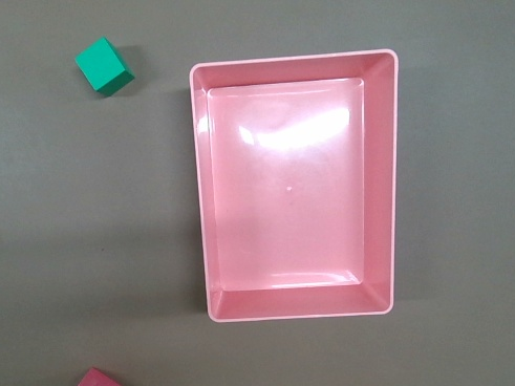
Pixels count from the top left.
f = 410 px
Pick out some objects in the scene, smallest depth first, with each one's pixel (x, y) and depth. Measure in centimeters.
green block: [105, 69], 52.2 cm
pink plastic bin: [296, 156], 58.3 cm

